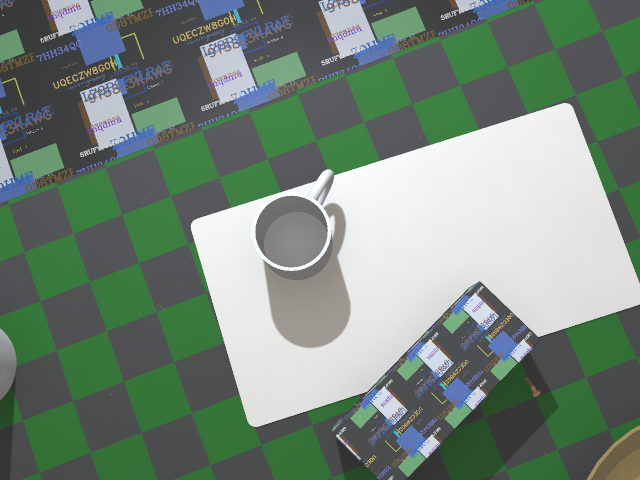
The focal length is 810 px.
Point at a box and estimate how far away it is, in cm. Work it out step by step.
Pixel: (435, 385)
Opposite edges: (361, 461), (508, 308)
Apparent size = √((508 - 361)² + (461 - 308)²) = 212 px
Real size ≈ 18.3 cm
Depth = focal length × real size / apparent size = 810 × 18.3 / 212 = 69.9 cm
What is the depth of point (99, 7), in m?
1.533
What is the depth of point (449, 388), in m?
0.699
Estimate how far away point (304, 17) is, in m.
1.517
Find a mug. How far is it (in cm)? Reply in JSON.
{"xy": [295, 231], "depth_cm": 79.0}
